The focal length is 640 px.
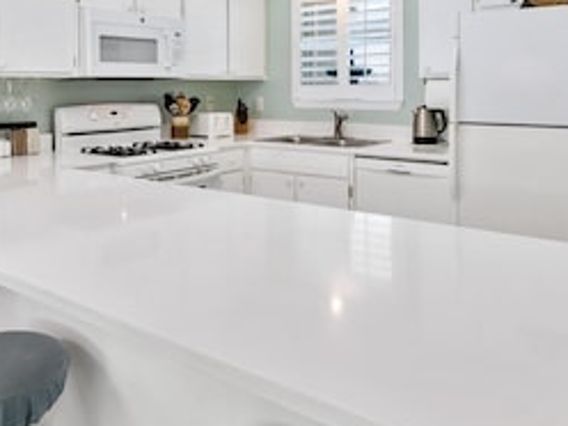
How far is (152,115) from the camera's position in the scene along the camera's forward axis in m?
4.21

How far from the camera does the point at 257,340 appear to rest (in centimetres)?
92

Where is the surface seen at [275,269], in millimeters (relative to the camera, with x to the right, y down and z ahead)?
(-16, 110, 1276)

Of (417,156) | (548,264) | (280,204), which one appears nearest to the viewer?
(548,264)

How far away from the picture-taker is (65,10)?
11.1ft

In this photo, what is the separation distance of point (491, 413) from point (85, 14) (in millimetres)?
3303

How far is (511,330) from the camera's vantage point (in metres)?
0.96

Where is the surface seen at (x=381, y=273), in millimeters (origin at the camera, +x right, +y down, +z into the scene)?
(189, 116, 1251)

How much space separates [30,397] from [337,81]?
136 inches

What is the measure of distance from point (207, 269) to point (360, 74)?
3296 millimetres

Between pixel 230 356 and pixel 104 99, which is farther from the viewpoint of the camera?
pixel 104 99

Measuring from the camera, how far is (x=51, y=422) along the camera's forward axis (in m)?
1.75

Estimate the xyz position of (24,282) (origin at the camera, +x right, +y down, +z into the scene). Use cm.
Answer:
(-50, 13, 123)

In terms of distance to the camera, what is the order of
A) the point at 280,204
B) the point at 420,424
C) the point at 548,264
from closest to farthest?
the point at 420,424
the point at 548,264
the point at 280,204

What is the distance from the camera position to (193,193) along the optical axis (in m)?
2.19

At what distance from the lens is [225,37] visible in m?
4.45

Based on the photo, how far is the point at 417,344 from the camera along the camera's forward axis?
91 cm

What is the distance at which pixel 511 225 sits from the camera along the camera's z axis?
2997 millimetres

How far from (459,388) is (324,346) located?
20 centimetres

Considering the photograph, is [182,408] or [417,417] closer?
[417,417]

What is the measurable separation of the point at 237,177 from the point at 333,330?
3313 millimetres

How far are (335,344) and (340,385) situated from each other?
12 cm

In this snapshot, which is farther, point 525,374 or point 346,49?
point 346,49
